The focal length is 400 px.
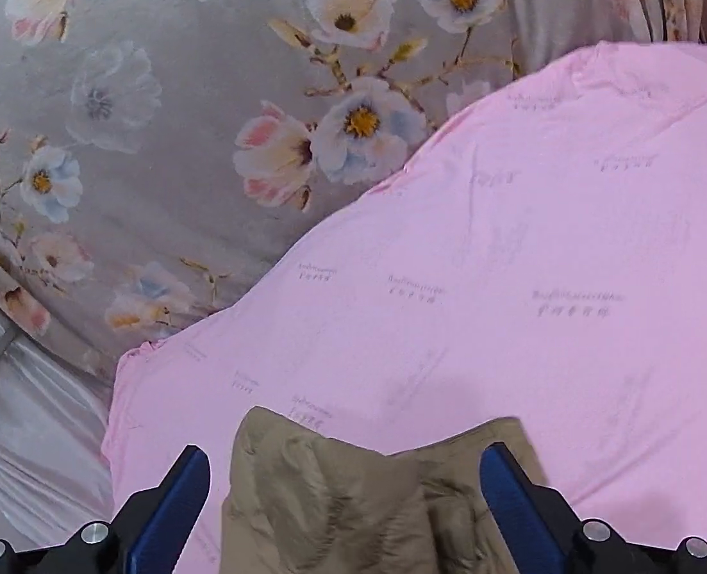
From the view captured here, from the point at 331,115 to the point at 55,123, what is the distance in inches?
21.20

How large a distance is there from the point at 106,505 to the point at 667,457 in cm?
104.5

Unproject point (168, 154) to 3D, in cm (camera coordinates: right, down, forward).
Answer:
(-34.4, -26.2, 66.8)

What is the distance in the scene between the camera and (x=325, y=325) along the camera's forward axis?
2.040 feet

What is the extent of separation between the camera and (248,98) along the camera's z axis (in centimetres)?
63.4

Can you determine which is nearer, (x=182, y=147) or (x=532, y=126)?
(x=532, y=126)

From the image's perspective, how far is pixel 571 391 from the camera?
0.294m

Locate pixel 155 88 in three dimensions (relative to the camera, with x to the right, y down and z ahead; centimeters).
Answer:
(-34.0, -36.4, 57.8)

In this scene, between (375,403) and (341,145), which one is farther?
(341,145)

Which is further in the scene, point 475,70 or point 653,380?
point 475,70

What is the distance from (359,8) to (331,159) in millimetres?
306

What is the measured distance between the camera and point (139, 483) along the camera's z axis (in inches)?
26.34

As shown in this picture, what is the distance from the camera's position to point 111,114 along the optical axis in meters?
0.586

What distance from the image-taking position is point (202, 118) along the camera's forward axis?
25.10 inches

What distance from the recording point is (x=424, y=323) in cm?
47.8

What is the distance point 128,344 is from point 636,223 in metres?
1.152

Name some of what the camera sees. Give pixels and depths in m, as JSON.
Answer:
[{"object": "grey floral bedspread", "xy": [149, 109], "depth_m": 0.600}, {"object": "pink sheet", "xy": [598, 302], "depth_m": 0.333}]

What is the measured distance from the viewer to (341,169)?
30.49 inches
